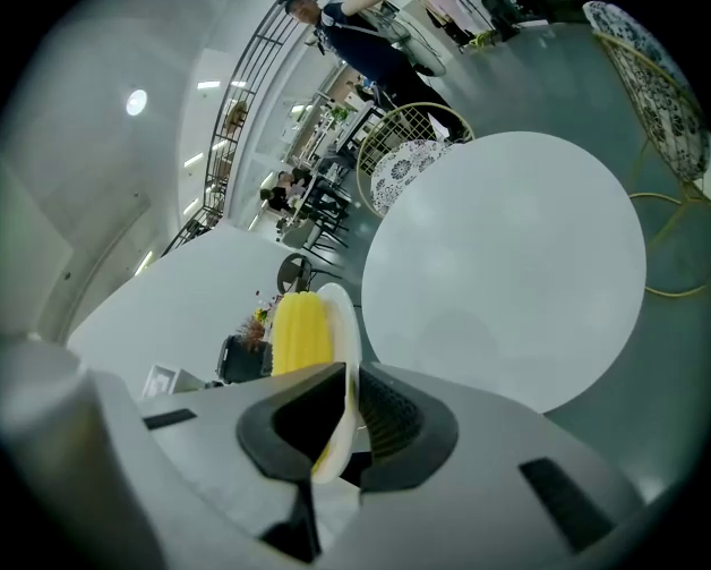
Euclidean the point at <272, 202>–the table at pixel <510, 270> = 355.1 cm
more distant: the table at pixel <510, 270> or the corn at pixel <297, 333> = The table
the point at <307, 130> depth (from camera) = 327.3 cm
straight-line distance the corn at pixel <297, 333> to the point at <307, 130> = 508.6 cm
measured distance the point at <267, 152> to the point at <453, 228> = 514.7 cm
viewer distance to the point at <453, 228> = 26.7 cm
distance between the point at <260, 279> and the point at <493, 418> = 343.5 cm
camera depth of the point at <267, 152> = 342.2 cm
